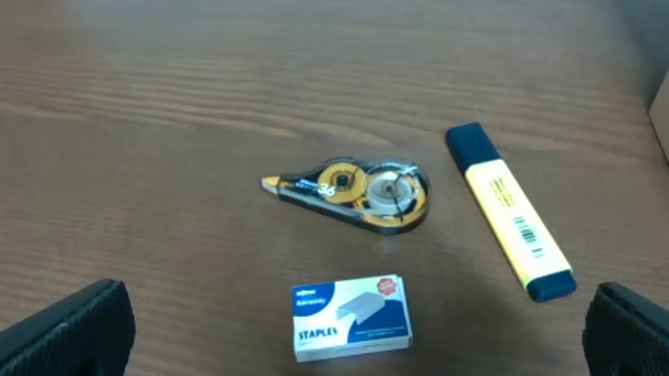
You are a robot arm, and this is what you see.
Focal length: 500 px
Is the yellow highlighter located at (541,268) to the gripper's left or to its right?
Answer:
Easy: right.
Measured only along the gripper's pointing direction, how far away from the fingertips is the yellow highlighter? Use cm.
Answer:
It's 12 centimetres.
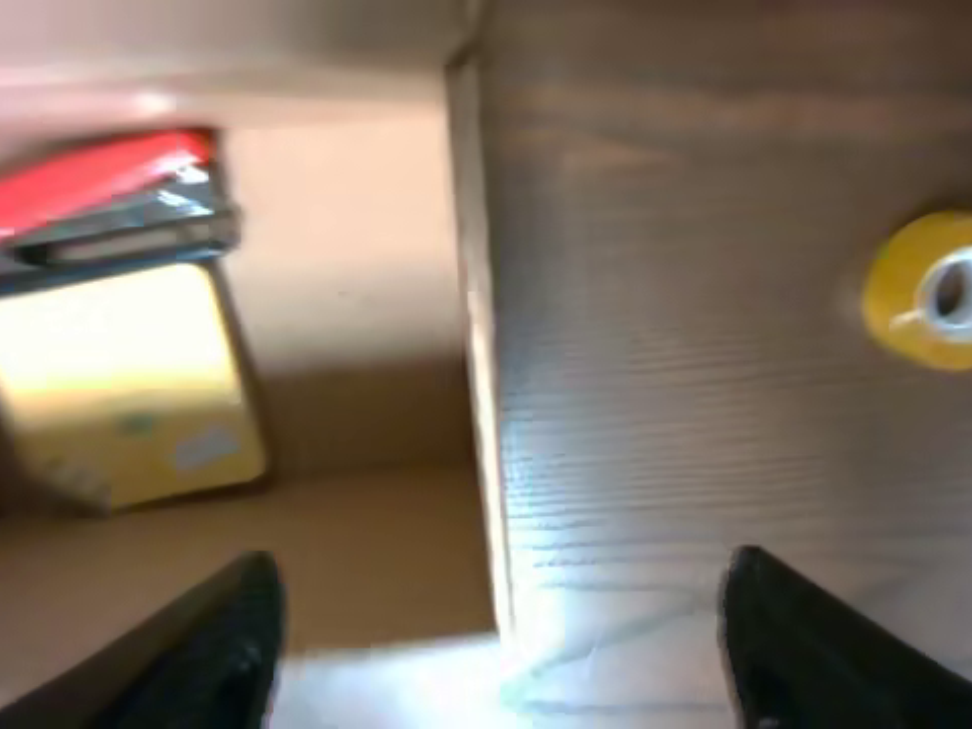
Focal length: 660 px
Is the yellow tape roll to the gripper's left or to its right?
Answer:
Easy: right.
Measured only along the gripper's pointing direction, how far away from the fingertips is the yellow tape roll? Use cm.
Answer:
It's 17 centimetres.
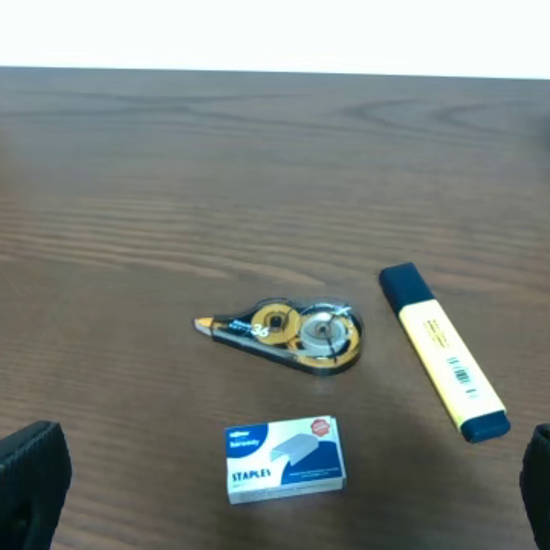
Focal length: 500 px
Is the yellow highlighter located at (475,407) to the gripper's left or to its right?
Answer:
Easy: right.
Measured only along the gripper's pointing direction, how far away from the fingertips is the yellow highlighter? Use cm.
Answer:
It's 12 centimetres.
